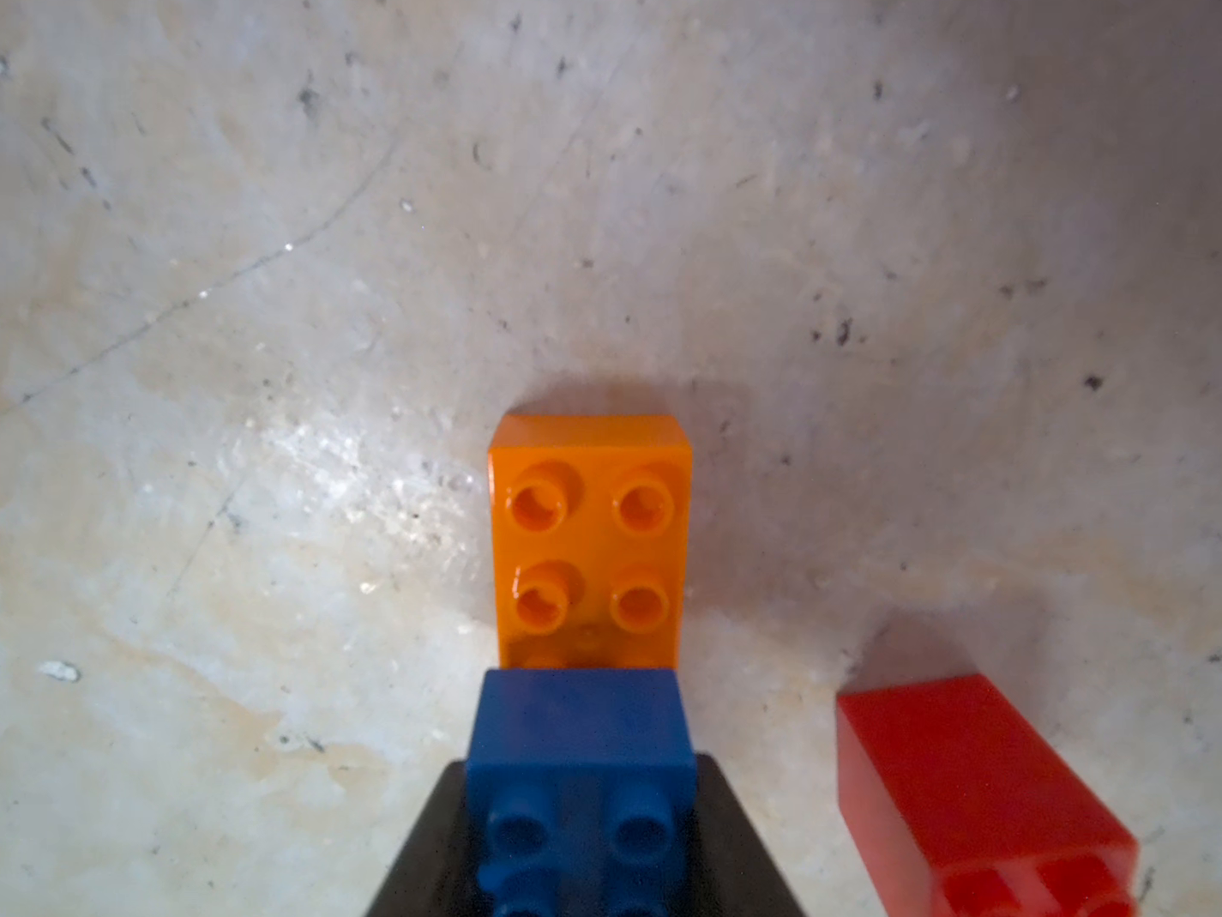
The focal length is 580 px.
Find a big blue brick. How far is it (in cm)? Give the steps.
Pixel: (582, 754)
Endpoints: (468, 809), (690, 809)
Span in pixels = 690 - 468 = 222 px
Real span ≈ 3.1 cm
Distance = focal length × real span / span in pixels = 580 × 3.1 / 222 = 8.1 cm
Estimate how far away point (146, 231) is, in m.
0.094
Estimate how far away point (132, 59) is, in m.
0.086
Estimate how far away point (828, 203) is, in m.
0.092
